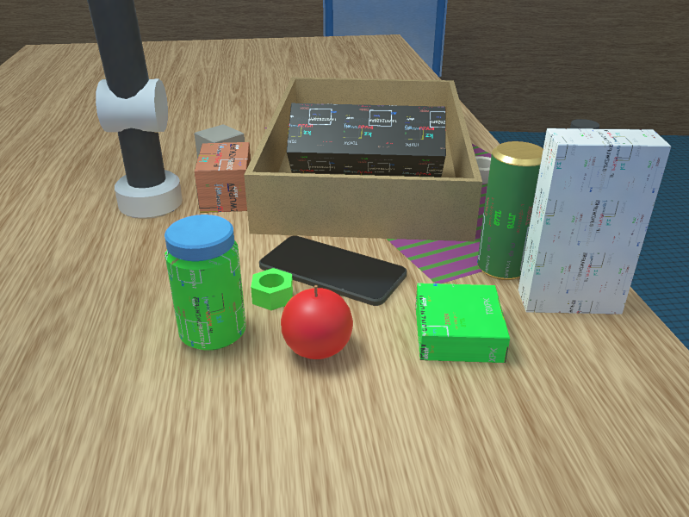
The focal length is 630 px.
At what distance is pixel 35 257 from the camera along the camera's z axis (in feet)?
2.257

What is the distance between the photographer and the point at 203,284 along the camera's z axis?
0.512m

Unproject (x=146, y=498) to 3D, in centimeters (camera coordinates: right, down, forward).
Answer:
(-13.4, 16.2, 42.5)

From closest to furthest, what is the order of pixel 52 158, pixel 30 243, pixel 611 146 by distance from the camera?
pixel 611 146
pixel 30 243
pixel 52 158

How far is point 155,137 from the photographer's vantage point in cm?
73.8

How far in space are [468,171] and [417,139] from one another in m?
0.071

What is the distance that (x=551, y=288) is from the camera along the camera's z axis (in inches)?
23.13

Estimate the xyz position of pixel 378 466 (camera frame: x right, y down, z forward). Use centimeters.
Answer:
(2.4, 14.8, 44.8)

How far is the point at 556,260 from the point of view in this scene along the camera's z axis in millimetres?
572

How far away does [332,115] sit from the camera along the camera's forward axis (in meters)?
0.758

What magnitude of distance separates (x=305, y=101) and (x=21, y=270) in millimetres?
529

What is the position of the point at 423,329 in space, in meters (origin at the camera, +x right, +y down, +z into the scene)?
(0.067, 0.061, 0.536)

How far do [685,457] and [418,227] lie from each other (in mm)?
354

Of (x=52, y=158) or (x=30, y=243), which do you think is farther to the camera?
(x=52, y=158)

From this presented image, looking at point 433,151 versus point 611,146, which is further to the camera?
point 433,151

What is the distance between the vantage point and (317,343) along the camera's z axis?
1.688 ft

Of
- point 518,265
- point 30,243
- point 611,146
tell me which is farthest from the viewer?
point 30,243

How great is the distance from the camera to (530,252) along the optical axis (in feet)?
1.933

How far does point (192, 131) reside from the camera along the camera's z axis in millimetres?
1016

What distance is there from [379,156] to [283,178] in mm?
123

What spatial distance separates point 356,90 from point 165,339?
0.588m

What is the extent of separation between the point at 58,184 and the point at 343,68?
692mm
